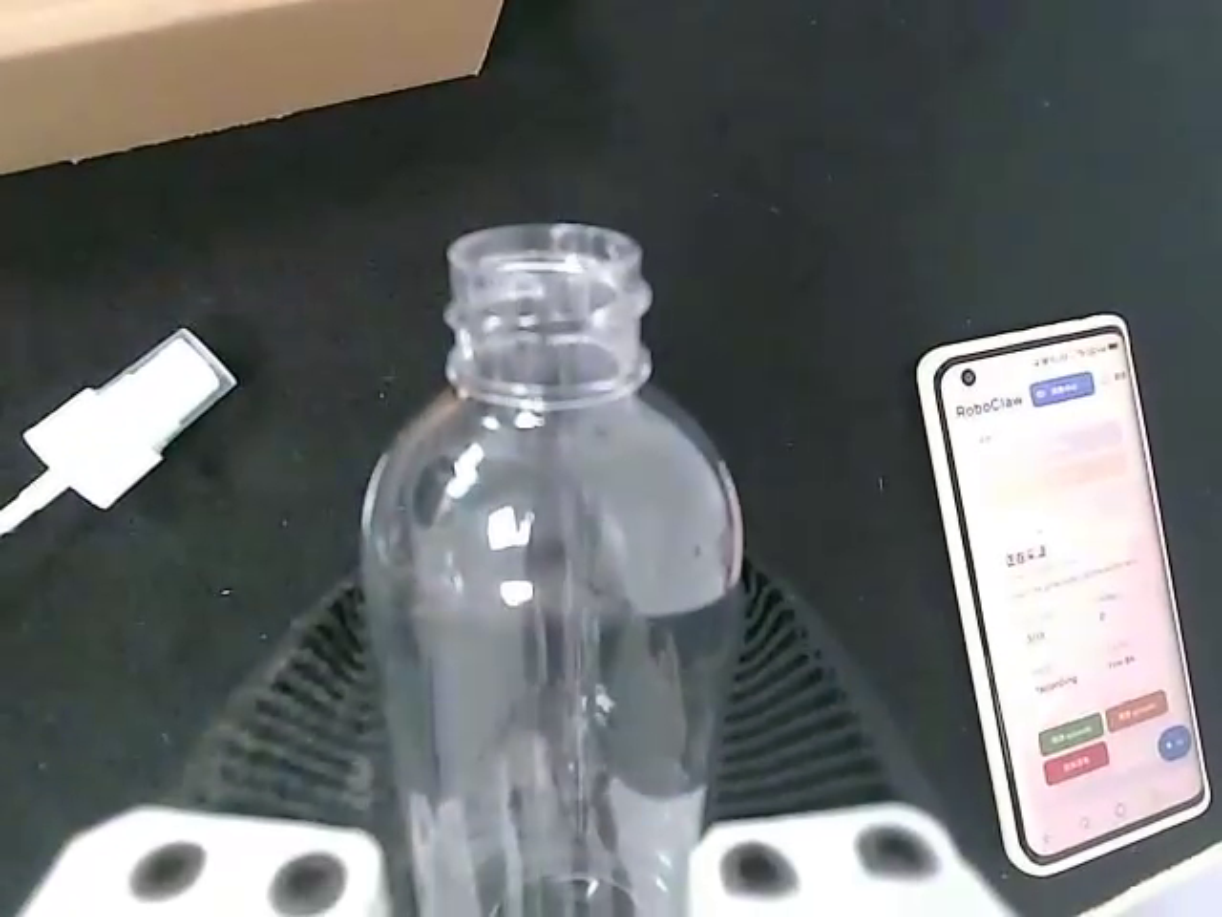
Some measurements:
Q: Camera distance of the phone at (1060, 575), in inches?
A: 10.6
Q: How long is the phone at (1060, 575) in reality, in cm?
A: 16.6
